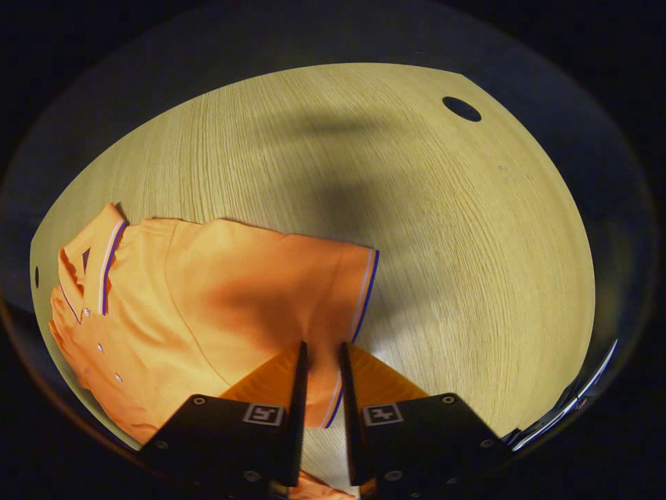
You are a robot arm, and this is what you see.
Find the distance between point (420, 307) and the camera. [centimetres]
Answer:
I'd say 13.1 centimetres.
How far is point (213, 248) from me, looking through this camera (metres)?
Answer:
0.136 metres from the camera.
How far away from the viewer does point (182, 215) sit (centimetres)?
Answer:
I'd estimate 14.2 centimetres.
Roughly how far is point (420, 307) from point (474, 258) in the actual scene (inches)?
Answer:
That's roughly 2.3 inches.
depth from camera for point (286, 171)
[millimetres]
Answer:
Maybe 150 millimetres.
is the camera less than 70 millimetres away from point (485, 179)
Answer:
no
